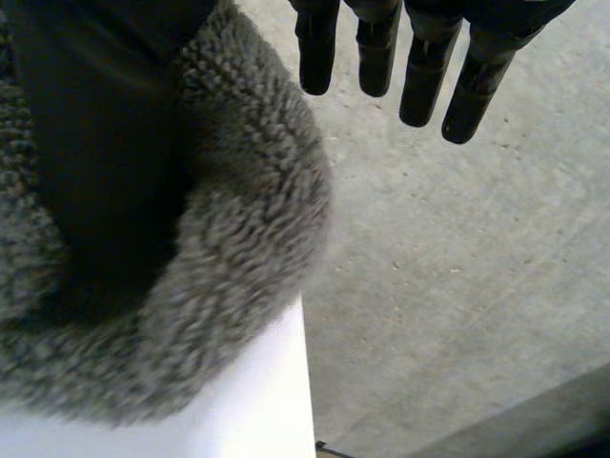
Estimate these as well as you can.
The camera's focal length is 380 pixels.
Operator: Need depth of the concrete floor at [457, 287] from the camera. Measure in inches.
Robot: 27.4
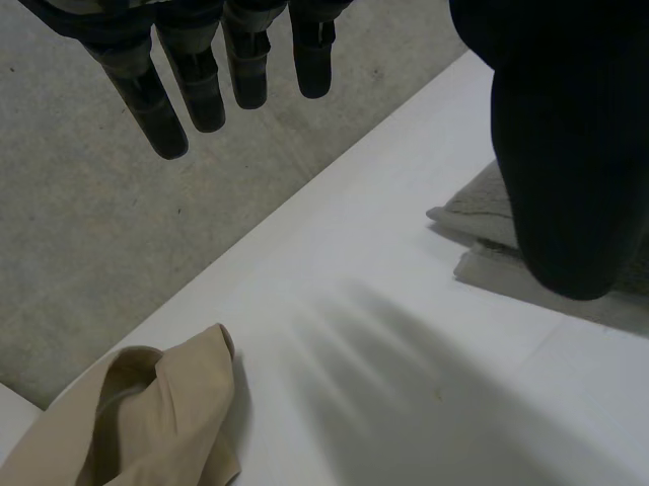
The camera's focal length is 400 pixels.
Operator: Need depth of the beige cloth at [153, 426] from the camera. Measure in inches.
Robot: 9.9
